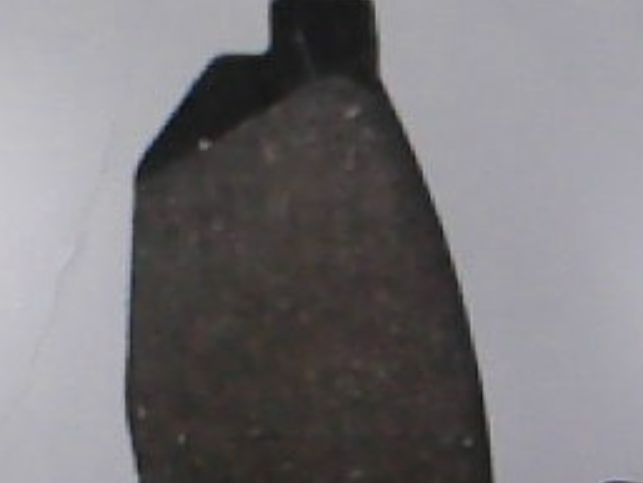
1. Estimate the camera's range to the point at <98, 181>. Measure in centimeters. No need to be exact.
147
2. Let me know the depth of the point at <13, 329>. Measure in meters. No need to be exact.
1.34
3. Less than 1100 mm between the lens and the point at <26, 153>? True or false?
False
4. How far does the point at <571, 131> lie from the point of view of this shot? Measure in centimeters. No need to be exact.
154
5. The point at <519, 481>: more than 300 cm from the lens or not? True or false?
False
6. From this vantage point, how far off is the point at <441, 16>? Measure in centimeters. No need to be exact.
167
